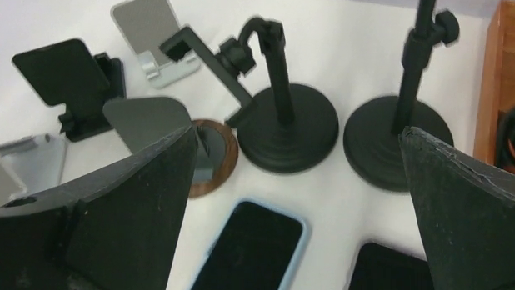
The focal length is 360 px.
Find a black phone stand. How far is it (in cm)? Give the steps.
Position in the image: (74, 79)
Edge pixels: (55, 44), (111, 127)
Span in pixels = sqrt((111 - 55)^2 + (127 - 44)^2) = 100 px
Physical span ≈ 10.7 cm
Distance from the camera = focal length * physical span / span in pixels = 360 * 10.7 / 100 = 38.5 cm
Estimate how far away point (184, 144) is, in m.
0.13
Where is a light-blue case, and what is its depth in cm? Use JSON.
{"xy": [302, 242], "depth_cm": 31.7}
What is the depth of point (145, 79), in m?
0.46
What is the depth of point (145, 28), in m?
0.42
